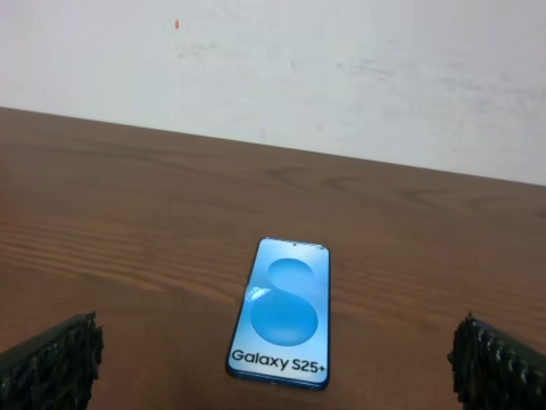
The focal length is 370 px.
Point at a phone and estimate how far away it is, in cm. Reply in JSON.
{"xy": [279, 353], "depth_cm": 27.2}
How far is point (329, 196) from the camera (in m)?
0.496
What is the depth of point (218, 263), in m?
0.358
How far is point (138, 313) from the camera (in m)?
0.297
